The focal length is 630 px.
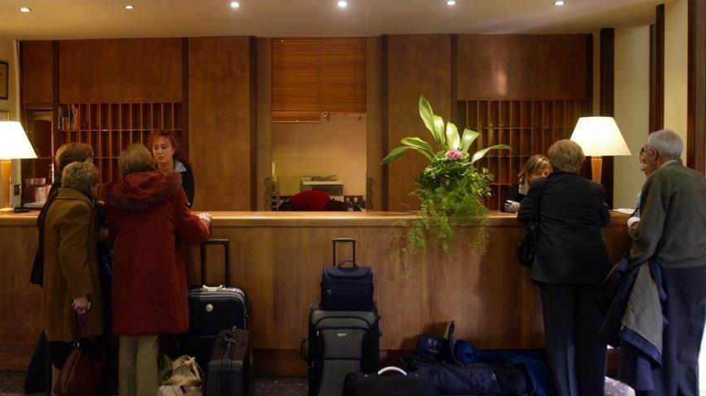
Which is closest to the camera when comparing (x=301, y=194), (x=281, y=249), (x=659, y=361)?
(x=659, y=361)

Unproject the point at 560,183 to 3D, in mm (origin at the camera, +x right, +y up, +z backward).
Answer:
(1166, 84, -3605)

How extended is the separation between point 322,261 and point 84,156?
62.4 inches

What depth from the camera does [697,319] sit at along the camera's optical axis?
10.7ft

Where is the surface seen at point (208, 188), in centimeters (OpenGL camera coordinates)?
(-146, 9, -626)

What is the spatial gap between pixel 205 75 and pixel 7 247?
2.81 m

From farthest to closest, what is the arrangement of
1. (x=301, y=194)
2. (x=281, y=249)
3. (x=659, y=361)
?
(x=301, y=194)
(x=281, y=249)
(x=659, y=361)

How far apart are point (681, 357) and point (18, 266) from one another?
13.1ft

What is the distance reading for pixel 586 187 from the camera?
3589 mm

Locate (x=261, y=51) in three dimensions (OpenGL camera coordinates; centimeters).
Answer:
(-94, 150, -638)

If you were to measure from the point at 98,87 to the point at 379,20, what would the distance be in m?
2.99

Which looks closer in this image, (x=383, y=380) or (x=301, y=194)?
(x=383, y=380)

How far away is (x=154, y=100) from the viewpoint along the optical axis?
6.31m

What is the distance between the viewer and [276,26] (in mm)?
5596

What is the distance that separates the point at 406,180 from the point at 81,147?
3.50m

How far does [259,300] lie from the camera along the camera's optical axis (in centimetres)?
406

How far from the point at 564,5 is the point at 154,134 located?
3.24 metres

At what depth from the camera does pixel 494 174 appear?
21.5 feet

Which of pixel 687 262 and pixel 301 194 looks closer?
pixel 687 262

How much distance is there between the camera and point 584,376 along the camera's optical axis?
3.64m

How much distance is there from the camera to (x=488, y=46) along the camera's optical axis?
6303mm

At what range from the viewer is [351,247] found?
160 inches

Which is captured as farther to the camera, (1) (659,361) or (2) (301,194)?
(2) (301,194)
